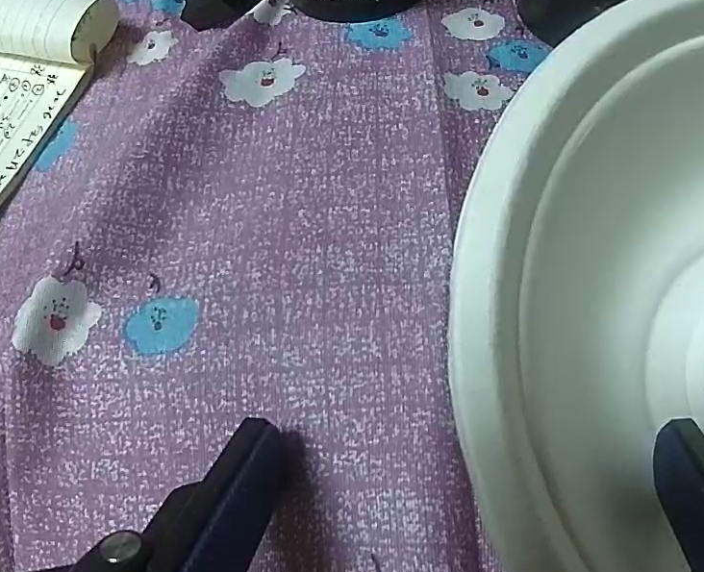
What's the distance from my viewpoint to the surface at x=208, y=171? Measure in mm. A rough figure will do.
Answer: ~165 millimetres
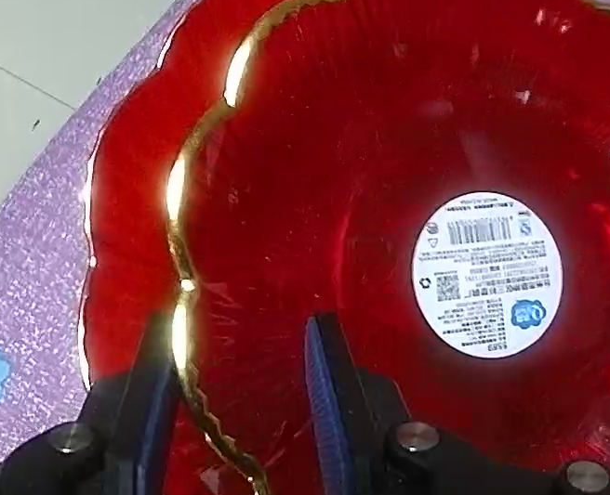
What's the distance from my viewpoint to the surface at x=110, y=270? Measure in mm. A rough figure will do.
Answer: ~121 millimetres
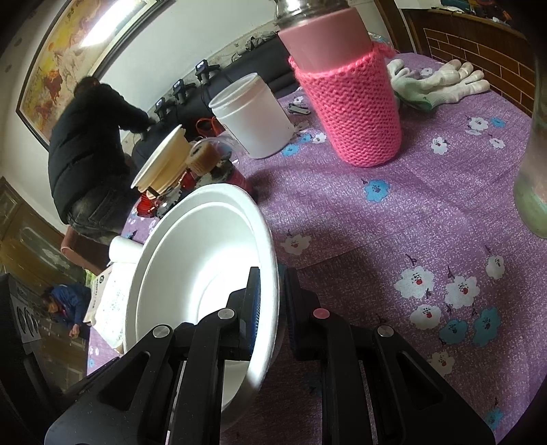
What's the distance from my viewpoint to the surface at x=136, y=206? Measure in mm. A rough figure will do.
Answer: ~552 millimetres
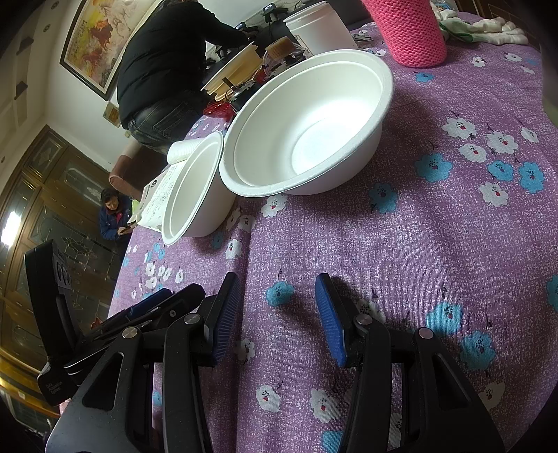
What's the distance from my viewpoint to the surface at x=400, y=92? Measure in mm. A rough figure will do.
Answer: ~147 millimetres
